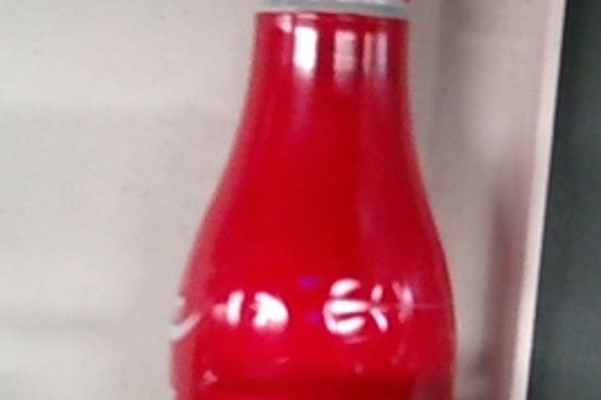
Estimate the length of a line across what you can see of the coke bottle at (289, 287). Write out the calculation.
Real span ≈ 4.6 cm
Opposite edges: (183, 287), (449, 287)
Span in pixels = 449 − 183 = 266 px
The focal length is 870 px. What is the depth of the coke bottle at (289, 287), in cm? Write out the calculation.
Depth = focal length × real span ÷ span in pixels = 870 × 4.6 ÷ 266 = 15.0 cm
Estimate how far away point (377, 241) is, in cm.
14.2
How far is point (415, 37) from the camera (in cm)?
18.4
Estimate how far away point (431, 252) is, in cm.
15.1
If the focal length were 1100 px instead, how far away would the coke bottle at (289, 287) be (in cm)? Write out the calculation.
Depth = focal length × real span ÷ span in pixels = 1100 × 4.6 ÷ 266 = 19.0 cm
